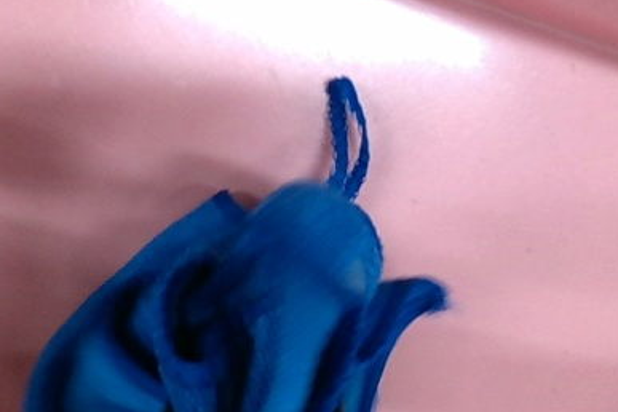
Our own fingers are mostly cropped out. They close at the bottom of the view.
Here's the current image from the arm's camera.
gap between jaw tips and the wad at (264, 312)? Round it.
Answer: 5 cm.
